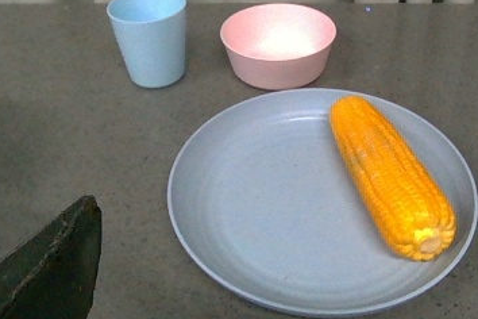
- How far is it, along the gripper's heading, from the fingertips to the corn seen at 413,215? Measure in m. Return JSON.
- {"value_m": 0.181}
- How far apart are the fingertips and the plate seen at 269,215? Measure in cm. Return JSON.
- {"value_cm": 30.6}
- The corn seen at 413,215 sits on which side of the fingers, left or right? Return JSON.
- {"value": "right"}
